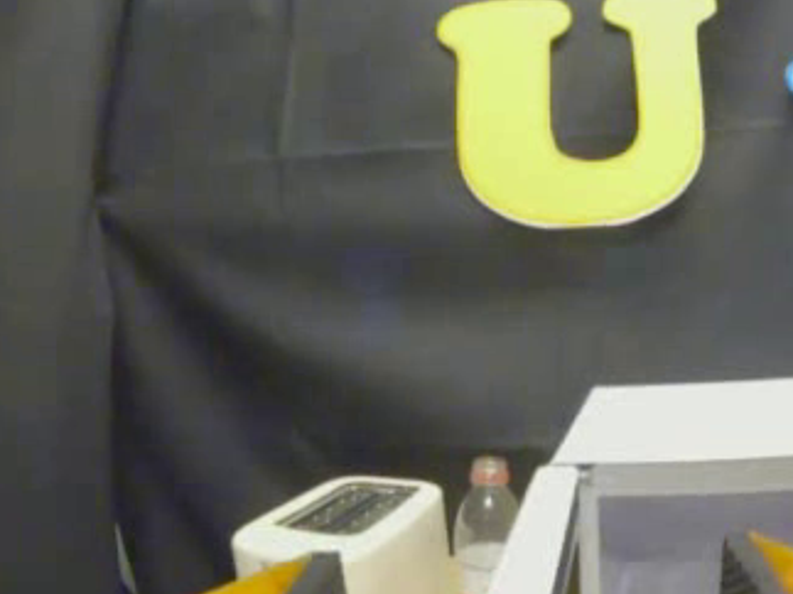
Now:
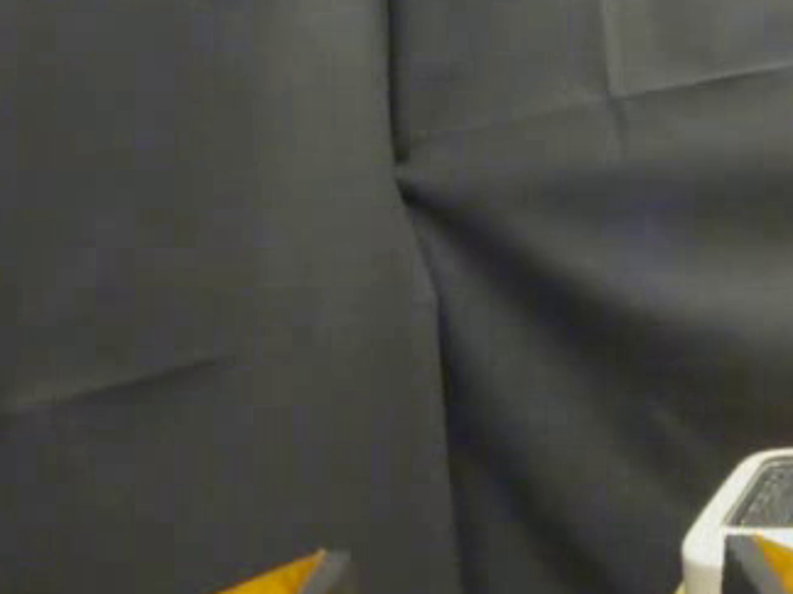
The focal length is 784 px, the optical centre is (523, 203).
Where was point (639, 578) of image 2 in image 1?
hidden
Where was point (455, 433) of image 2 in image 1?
[124, 437]
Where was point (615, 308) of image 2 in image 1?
[255, 340]
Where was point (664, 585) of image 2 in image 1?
hidden
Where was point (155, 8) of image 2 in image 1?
out of view
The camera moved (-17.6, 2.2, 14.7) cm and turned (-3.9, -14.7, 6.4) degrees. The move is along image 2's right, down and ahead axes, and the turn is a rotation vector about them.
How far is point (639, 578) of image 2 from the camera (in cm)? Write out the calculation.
Match in image 1: hidden, so can't triangulate
Depth by eye ~ 90.6 cm
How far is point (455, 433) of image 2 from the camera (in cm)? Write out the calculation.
Match in image 1: (124, 437)
Lens distortion: too large to triangulate
Depth by eye ~ 97.5 cm
